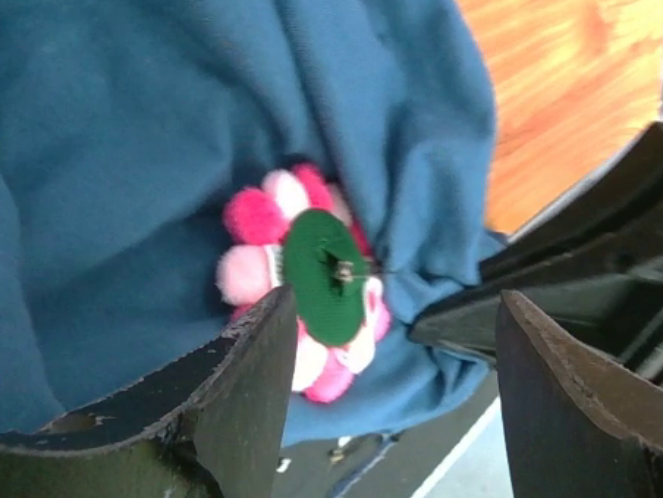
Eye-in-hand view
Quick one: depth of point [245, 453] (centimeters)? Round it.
10
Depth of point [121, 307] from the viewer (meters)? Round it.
0.16
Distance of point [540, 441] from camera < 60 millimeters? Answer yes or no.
No.
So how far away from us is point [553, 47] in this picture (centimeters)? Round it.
40
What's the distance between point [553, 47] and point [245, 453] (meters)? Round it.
0.38
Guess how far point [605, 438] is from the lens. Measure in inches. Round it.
3
